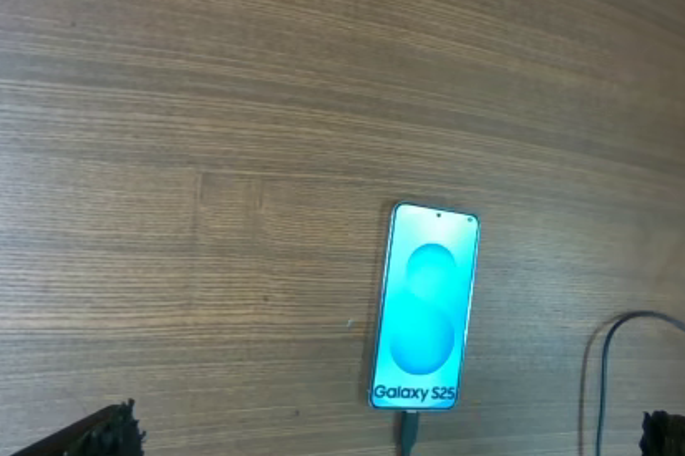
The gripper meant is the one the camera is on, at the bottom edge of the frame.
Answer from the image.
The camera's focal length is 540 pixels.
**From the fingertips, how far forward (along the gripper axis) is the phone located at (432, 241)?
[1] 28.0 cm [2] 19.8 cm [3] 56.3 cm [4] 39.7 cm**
[1] 28.0 cm

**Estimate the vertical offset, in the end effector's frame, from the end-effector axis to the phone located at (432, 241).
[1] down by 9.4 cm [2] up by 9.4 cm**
[1] down by 9.4 cm

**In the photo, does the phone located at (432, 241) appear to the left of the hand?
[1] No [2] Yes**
[1] No

